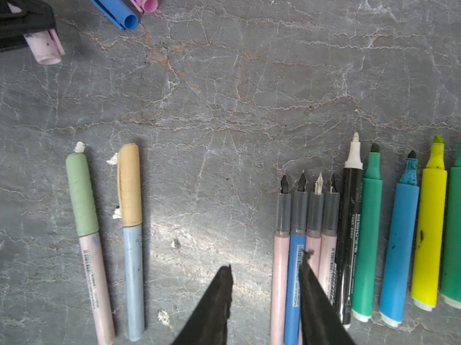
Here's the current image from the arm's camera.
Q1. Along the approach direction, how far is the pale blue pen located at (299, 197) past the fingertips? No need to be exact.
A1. 0.07 m

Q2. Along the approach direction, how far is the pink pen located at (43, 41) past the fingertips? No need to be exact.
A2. 0.11 m

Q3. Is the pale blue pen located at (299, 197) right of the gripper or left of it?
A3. Right

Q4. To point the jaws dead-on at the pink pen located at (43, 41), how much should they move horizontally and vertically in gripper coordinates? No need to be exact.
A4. 0.15 m to the left and 0.09 m up

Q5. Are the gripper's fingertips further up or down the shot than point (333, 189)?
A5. Down

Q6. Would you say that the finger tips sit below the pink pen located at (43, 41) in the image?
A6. Yes

